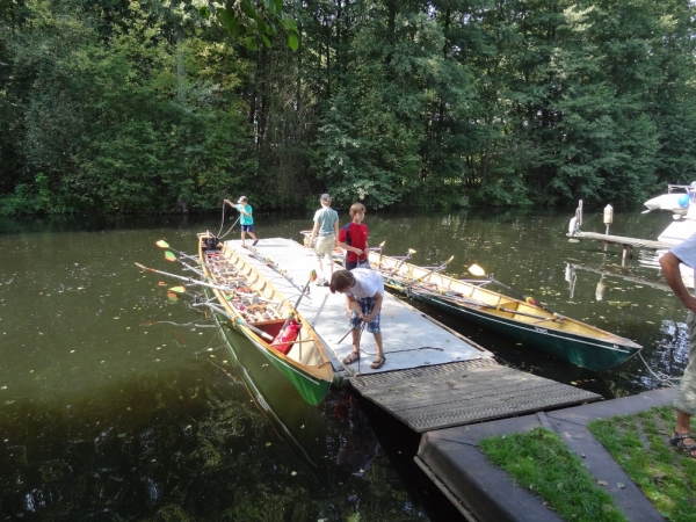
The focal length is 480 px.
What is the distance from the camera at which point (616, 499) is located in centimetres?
354

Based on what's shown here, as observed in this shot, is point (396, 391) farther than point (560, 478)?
Yes

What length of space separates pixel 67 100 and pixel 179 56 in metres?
5.40

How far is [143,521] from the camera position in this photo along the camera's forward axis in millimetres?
4145

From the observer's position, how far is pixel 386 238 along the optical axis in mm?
19000

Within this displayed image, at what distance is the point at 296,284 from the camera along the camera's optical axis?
9609mm

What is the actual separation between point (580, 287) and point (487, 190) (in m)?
21.2

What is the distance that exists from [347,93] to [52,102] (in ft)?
47.2

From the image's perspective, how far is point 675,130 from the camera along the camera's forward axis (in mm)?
37375

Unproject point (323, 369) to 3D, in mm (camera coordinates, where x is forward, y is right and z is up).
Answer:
(5469, -283, -1230)

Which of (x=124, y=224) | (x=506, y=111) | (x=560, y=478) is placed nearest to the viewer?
(x=560, y=478)

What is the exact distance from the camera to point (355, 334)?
621 centimetres

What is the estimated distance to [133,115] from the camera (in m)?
23.1

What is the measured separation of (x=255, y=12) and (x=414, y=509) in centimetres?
421

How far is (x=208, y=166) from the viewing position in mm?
24438

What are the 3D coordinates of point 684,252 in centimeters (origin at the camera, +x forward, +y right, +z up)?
(351, 245, 6)

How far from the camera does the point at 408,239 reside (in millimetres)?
18906

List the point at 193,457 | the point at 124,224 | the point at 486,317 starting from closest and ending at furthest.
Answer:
the point at 193,457
the point at 486,317
the point at 124,224

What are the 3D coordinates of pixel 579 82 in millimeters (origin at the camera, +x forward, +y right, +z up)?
(31719, 15221, 11711)

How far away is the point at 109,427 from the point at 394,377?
3367 millimetres

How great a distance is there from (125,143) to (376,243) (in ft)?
42.5

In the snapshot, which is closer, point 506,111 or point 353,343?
point 353,343

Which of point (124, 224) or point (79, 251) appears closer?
point (79, 251)
